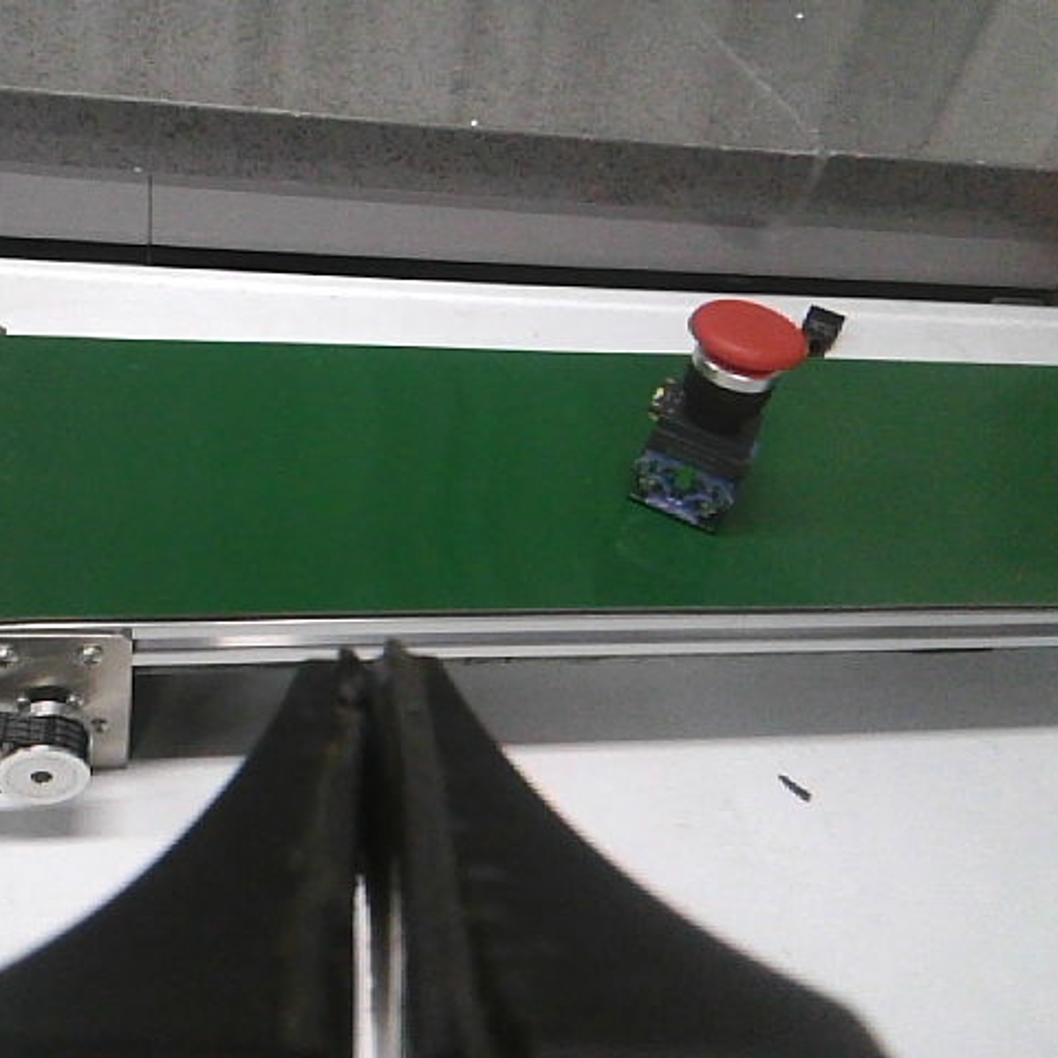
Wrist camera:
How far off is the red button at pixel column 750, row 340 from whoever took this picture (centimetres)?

37.7 cm

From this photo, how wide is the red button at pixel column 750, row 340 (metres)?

0.040 m

